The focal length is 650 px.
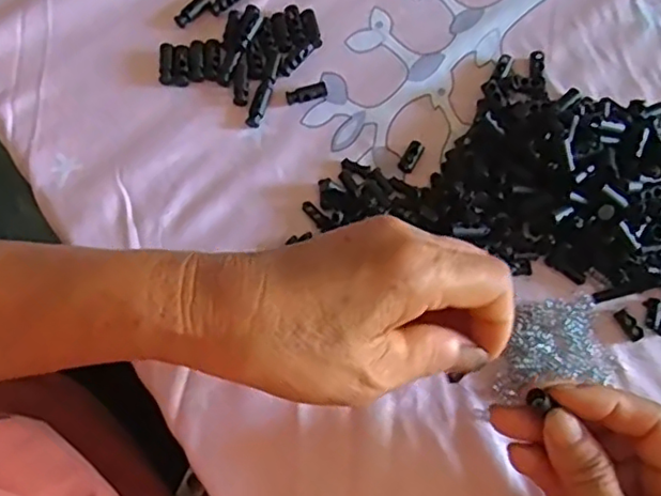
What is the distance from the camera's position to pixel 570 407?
275 millimetres

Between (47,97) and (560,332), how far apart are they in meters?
0.322

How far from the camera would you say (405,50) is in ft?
1.322

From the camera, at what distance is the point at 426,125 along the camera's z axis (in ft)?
1.264

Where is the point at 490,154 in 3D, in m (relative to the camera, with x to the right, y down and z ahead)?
(0.090, -0.053, 0.365)

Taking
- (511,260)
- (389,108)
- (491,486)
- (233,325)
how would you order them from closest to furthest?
(233,325), (491,486), (511,260), (389,108)

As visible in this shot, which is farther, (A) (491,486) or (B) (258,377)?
(A) (491,486)

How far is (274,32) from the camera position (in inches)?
15.52

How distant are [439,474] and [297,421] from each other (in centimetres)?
7.5

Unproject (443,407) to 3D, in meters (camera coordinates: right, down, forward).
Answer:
(0.058, 0.083, 0.335)

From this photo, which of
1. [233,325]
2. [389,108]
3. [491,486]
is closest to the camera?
[233,325]

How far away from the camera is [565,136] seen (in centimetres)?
35.4

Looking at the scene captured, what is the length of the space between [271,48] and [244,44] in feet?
0.054

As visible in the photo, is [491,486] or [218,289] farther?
[491,486]

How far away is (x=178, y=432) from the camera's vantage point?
32.6cm

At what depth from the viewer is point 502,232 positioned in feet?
1.151

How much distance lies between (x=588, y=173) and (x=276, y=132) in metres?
0.178

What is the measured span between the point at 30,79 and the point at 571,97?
322 mm

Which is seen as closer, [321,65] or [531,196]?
[531,196]

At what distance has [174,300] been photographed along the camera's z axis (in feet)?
0.779

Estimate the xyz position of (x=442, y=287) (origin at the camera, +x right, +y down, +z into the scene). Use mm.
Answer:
(42, 15, 245)

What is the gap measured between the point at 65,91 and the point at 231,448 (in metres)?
0.231

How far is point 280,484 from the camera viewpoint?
320mm
